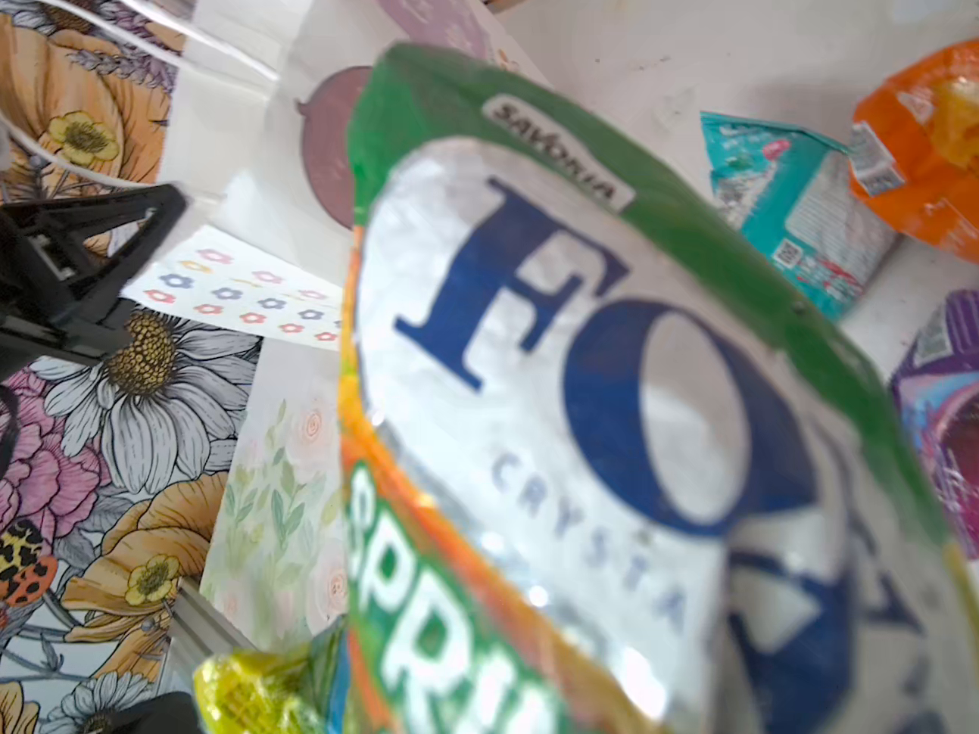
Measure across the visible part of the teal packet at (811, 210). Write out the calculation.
True span ≈ 12.7 cm
Opposite edges: (710, 113), (875, 271)
Span in the image = sqrt((875 - 710)^2 + (271 - 113)^2) = 228 px
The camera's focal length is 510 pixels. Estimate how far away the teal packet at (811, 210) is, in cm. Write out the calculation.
Depth = focal length * true span / span in the image = 510 * 12.7 / 228 = 28.4 cm
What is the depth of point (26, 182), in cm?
58.5
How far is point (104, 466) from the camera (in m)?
0.647
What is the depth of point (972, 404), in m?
0.202
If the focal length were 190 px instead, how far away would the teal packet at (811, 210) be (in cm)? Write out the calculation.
Depth = focal length * true span / span in the image = 190 * 12.7 / 228 = 10.6 cm
